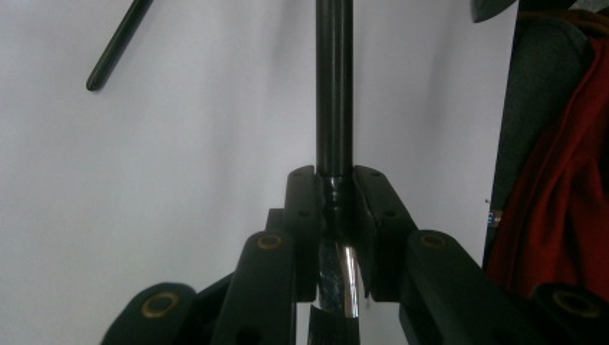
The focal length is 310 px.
**Question:** Pick the nearer of the surface at (387, 206) and the surface at (19, 131).
(A) the surface at (19, 131)
(B) the surface at (387, 206)
**Answer:** B

**Question:** Checking: how far is the black rod at (333, 94) from my camera right now?
(A) 8.3 centimetres
(B) 14.9 centimetres
**Answer:** A

**Question:** Guess how far the surface at (445, 76) is from the lens.
(A) 18.2 centimetres
(B) 39.5 centimetres
(C) 8.4 centimetres
(D) 85.4 centimetres
**Answer:** A

**Question:** Nearer to camera: the surface at (254, 143), or the surface at (359, 176)?
(A) the surface at (254, 143)
(B) the surface at (359, 176)
**Answer:** B

**Question:** What's the camera depth reading for the surface at (461, 122)?
(A) 17.9 centimetres
(B) 30.5 centimetres
(C) 88.5 centimetres
(D) 52.0 centimetres
**Answer:** A

**Question:** Give me the range from the camera to the surface at (196, 111).
(A) 24.2 centimetres
(B) 35.3 centimetres
(C) 16.6 centimetres
(D) 51.4 centimetres
**Answer:** C

**Question:** What's the length of the vector from the surface at (359, 176) to the black rod at (333, 94)?
(A) 1.2 centimetres
(B) 0.6 centimetres
(C) 0.3 centimetres
(D) 2.4 centimetres
**Answer:** D

